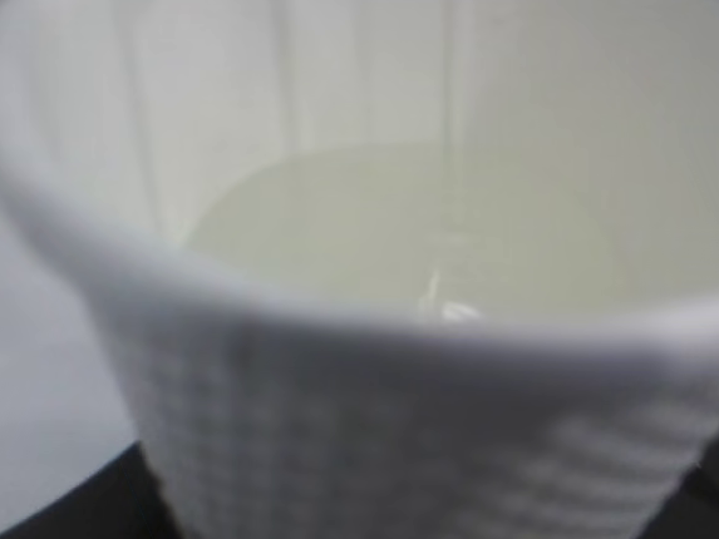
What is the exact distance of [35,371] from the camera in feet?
1.429

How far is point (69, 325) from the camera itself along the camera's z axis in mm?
475

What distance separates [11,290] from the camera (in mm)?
510

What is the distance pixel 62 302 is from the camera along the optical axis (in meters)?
0.498

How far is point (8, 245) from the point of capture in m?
0.565

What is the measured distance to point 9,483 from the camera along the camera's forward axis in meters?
0.362

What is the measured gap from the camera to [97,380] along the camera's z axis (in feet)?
1.410

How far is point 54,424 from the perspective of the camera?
15.65 inches
